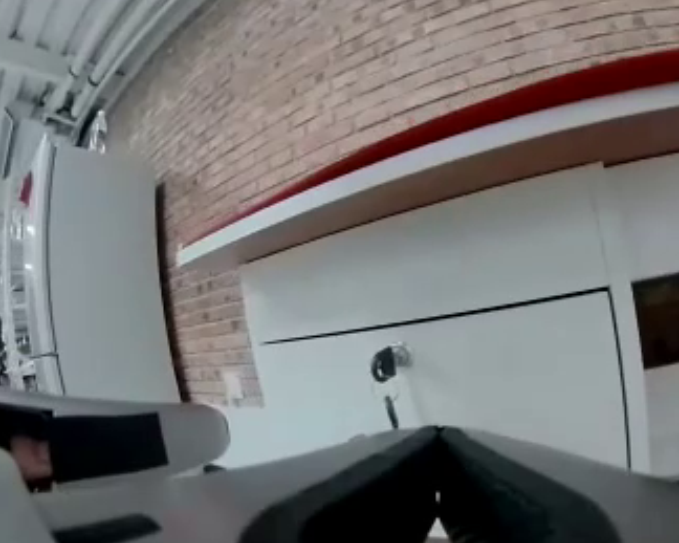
- Report the depth value at the drawer near (495,365).
A: 3.3 inches B: 2.2 inches C: 7.2 inches D: 4.8 inches
- C: 7.2 inches
- What is the true 3D distance from the drawer near (495,365) to the point at (608,187)?
A: 10.1 inches B: 18.9 inches C: 5.4 inches
- C: 5.4 inches
- For this image, determine the depth of the point at (483,336).
A: 7.4 inches B: 16.2 inches
- A: 7.4 inches
- Work out whether the point at (602,110) or the point at (206,145) is the more distant one.
A: the point at (206,145) B: the point at (602,110)
- A: the point at (206,145)
- Need depth of the point at (355,212) from the camera.
A: 8.2 inches B: 17.3 inches
- A: 8.2 inches
- Work out how far the point at (420,261) is from the camera's viewpoint.
A: 2.4 inches B: 8.4 inches C: 1.3 inches D: 4.5 inches
- B: 8.4 inches
- What's the depth to the point at (608,187)?
A: 2.9 inches B: 5.5 inches C: 1.5 inches
- B: 5.5 inches
